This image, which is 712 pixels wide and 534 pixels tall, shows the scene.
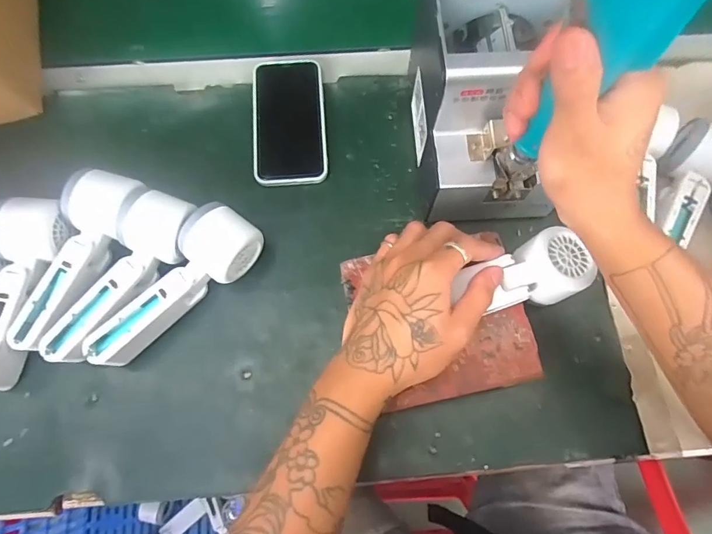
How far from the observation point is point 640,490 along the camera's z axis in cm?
98.3

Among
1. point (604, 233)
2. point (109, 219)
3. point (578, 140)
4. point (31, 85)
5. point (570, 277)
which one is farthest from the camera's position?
point (31, 85)

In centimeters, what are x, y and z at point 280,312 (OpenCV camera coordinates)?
(-7.0, 4.2, 42.6)

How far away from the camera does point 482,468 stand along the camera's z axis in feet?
1.251

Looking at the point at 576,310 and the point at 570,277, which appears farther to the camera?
the point at 576,310

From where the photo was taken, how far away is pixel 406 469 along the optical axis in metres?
0.381

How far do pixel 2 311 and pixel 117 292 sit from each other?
0.091 metres

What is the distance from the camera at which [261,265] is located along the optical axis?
434mm

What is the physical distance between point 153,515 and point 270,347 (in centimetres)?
80.8

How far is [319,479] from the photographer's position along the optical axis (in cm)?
29.6

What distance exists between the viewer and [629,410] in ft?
1.297

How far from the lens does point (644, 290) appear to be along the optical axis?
0.296m

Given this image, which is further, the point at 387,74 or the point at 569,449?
the point at 387,74

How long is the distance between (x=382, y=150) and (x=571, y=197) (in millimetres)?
234

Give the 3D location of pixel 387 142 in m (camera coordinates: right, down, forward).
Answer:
(0.034, -0.133, 0.478)

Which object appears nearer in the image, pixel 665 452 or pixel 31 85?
pixel 665 452

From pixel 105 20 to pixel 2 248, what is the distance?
378mm

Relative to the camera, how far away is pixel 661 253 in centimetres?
28.5

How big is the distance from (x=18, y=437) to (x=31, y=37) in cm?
41.6

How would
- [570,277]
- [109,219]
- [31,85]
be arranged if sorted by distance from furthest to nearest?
[31,85], [109,219], [570,277]

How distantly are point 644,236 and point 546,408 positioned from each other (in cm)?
17.8

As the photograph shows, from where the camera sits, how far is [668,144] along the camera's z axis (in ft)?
1.395

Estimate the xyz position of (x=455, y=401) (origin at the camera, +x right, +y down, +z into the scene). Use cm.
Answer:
(8.7, 11.6, 39.6)
